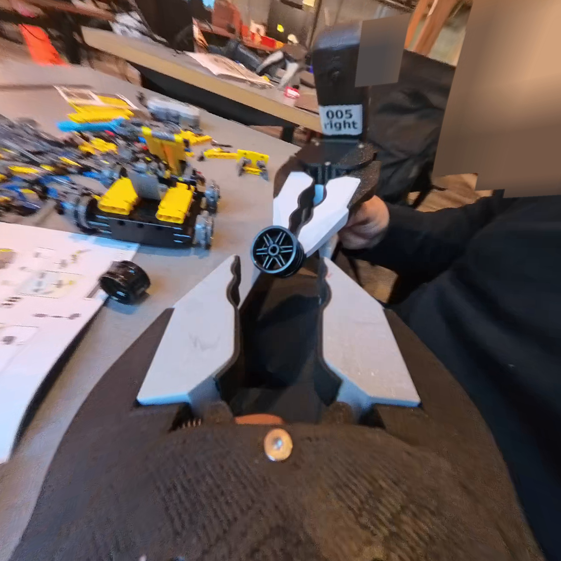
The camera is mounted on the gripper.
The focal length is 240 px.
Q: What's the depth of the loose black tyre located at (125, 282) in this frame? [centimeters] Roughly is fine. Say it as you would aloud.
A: Eighteen centimetres
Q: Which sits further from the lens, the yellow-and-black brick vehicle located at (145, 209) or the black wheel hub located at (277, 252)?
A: The yellow-and-black brick vehicle
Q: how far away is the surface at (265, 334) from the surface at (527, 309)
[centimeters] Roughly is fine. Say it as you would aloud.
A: Nineteen centimetres
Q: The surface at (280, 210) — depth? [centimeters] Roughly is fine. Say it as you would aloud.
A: Nineteen centimetres
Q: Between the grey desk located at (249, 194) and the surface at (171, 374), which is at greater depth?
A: The grey desk located at (249, 194)
